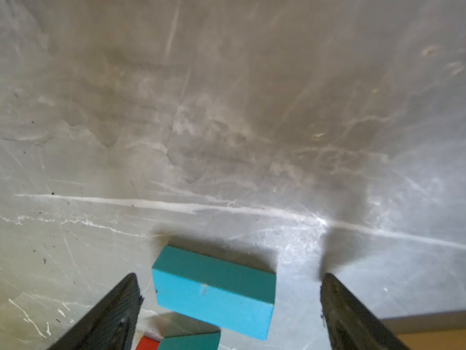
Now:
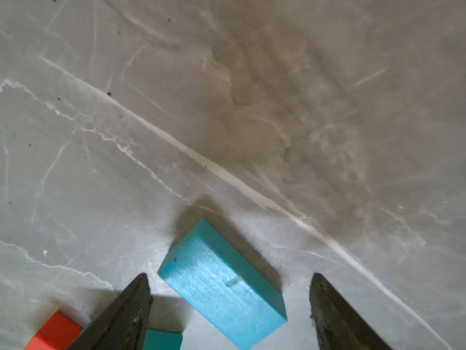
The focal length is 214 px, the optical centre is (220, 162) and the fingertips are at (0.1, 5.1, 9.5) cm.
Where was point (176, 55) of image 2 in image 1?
[55, 141]
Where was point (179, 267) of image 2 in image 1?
[163, 295]
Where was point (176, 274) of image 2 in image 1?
[166, 301]
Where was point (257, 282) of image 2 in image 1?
[227, 280]
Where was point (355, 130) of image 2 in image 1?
[204, 93]
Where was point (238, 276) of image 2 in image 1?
[204, 284]
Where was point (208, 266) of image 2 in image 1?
[179, 286]
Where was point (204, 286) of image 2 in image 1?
[189, 302]
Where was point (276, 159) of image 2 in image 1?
[167, 168]
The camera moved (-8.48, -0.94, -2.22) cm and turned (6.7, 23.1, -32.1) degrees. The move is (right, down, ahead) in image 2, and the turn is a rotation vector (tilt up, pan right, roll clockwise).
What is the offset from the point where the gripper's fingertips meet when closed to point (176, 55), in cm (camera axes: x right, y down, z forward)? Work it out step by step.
In image 1: (55, 141)
Lens distortion: small
Corrected for the turn = (55, 141) rotated by (-6.7, -23.1, 32.1) degrees = (-81, 4)
Disparity in x = -81 - 176 = -257 px
Pixels from centre = -81 - 220 = -301 px
Depth = (focal length * move right - pixels from centre * move ahead) / disparity = (214 * (-8.48) - (-301) * (-2.22)) / (-257) = (-1814.72 - 668.22) / (-257) = -2482.94 / (-257) = 9.7 cm
Right of the camera ~ -2.0 cm
Down from the camera ~ -4.5 cm
Offset = (right, down, depth) - fingertips = (-2.0, -4.5, 9.7) - (0.1, 5.1, 9.5) = (-2.1, -9.6, 0.2) cm
Is that point where the fingertips would close? no
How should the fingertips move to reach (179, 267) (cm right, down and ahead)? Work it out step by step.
In image 1: (163, 295)
Lens distortion: small
Corrected for the turn = (163, 295) rotated by (-6.7, -23.1, 32.1) degrees = (-63, 280)
Disparity in x = -63 - 179 = -242 px
Pixels from centre = -63 - 220 = -283 px
Depth = (focal length * move right - pixels from centre * move ahead) / disparity = (214 * (-8.48) - (-283) * (-2.22)) / (-242) = (-1814.72 - 628.26) / (-242) = -2442.98 / (-242) = 10.1 cm
Right of the camera ~ -1.9 cm
Down from the camera ~ 4.6 cm
Offset = (right, down, depth) - fingertips = (-1.9, 4.6, 10.1) - (0.1, 5.1, 9.5) = (-2.0, -0.5, 0.6) cm
Is that point where the fingertips would close? maybe
